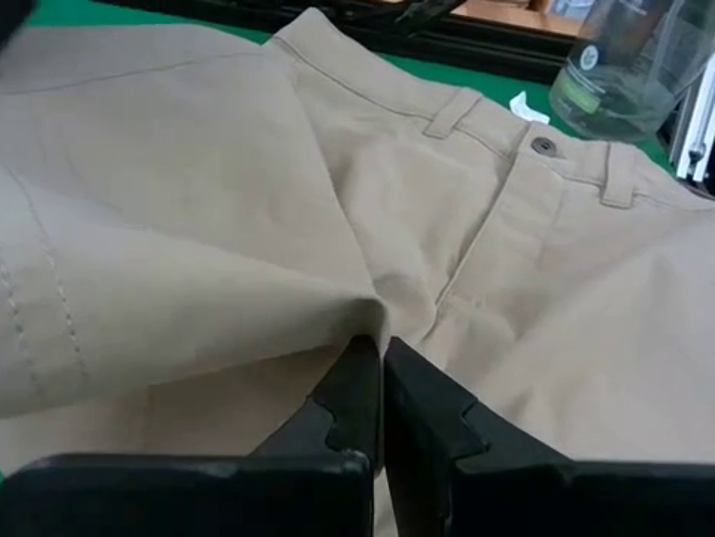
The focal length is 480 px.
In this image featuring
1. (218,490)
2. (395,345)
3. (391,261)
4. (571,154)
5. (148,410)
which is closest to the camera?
(218,490)

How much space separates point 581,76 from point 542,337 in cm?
24.4

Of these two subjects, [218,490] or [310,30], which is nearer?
[218,490]

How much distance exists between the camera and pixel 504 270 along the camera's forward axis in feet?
0.850

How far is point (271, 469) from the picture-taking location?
0.112ft

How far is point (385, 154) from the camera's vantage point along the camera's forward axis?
30.1 cm

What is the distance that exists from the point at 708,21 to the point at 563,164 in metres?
0.147

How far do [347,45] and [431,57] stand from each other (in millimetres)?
93

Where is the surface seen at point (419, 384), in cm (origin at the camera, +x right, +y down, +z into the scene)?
(1.0, 1.9, 8.0)

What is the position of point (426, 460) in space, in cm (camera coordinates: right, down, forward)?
(0.9, 2.6, 6.7)

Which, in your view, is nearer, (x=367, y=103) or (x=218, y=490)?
(x=218, y=490)

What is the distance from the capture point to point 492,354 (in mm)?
223

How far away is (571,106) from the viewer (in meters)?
0.385

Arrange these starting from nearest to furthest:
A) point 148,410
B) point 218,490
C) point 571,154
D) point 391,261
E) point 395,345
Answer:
1. point 218,490
2. point 395,345
3. point 148,410
4. point 391,261
5. point 571,154

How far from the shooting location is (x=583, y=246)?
0.909 ft

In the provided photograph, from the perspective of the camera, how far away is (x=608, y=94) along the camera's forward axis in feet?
1.221

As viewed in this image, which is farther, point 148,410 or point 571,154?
point 571,154

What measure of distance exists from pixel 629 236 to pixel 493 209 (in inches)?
3.01

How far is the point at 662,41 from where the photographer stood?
0.355 meters

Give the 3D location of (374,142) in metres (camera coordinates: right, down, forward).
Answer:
(0.010, -0.079, 0.306)

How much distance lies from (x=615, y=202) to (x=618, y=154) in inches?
1.83

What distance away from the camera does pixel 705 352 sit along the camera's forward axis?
0.790 ft

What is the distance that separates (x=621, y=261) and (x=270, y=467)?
0.898ft
